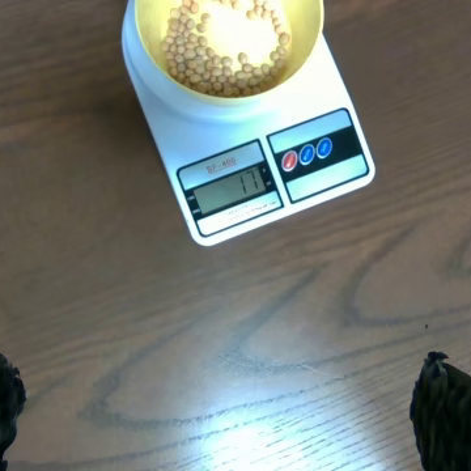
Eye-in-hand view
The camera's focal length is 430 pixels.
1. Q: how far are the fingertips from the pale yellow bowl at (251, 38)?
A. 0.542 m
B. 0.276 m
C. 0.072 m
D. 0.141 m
B. 0.276 m
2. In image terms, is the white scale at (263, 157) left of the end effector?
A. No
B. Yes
A. No
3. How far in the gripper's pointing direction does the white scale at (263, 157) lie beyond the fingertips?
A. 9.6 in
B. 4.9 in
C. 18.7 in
A. 9.6 in
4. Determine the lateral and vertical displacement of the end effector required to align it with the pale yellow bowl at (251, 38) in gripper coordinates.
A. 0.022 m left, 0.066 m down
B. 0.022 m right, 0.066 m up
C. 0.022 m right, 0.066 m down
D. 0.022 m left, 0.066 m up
B. 0.022 m right, 0.066 m up
